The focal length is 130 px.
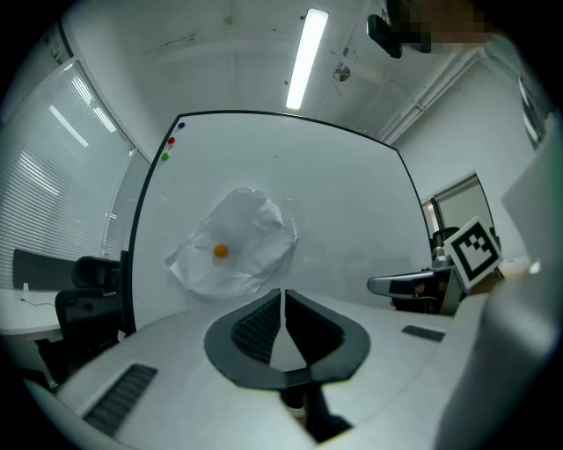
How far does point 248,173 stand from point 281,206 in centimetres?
13.9

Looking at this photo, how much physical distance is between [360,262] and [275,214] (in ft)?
0.928

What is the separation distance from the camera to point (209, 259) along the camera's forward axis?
0.921 feet

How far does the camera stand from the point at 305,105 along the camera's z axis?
1851 mm

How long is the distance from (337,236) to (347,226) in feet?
0.169

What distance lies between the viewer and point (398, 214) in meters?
0.446

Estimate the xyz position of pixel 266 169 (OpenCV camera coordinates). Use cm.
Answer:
(-4.6, -16.8, 38.0)

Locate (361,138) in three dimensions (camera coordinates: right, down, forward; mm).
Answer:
(413, -446, 550)

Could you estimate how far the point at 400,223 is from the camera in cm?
43.4

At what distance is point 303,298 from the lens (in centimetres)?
9.0

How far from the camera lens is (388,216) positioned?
42.7 centimetres

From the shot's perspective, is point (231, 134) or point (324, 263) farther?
point (231, 134)

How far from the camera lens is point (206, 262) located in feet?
0.909

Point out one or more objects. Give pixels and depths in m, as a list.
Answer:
- paper [235, 243]: 0.302 m

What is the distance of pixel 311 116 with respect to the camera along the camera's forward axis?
2.077m

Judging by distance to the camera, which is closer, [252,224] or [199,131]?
[252,224]

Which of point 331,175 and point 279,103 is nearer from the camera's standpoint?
point 331,175

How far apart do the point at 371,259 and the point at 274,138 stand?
522 millimetres
